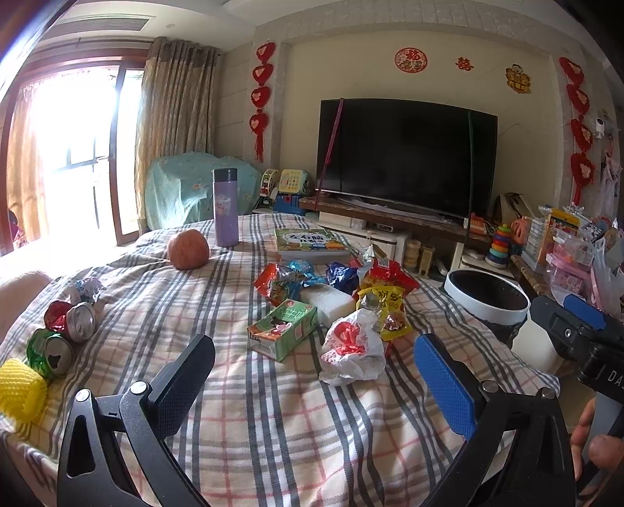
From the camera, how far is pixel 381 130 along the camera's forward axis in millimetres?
1340

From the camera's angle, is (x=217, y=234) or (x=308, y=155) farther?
(x=308, y=155)

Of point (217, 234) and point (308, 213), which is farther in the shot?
point (308, 213)

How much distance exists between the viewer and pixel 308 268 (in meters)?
0.453

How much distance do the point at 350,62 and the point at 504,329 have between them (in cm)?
201.5

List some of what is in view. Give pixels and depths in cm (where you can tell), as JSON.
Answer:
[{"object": "purple flask", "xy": [225, 206], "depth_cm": 53.2}, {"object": "green drink carton", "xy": [283, 330], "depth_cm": 28.7}, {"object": "plaid-covered table", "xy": [273, 421], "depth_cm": 19.9}, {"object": "yellow foam net", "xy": [20, 390]}, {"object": "black liner", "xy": [488, 298]}, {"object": "orange fruit", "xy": [188, 249], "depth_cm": 43.1}]

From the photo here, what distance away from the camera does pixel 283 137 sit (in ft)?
6.128

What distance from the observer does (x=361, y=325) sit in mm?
244

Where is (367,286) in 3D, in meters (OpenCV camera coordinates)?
(0.067, 0.025, 0.311)

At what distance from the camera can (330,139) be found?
1.486 meters

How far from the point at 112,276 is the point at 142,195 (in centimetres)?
179.1

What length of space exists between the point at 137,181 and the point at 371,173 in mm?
1878

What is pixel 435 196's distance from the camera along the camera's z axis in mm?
1337

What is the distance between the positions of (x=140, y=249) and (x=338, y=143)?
1417mm

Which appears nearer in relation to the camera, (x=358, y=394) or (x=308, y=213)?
(x=358, y=394)

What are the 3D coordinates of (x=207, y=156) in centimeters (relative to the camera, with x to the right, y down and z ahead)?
(-98.3, -100.6, 188.5)

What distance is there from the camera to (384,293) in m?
0.278

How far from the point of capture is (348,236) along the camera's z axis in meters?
1.467
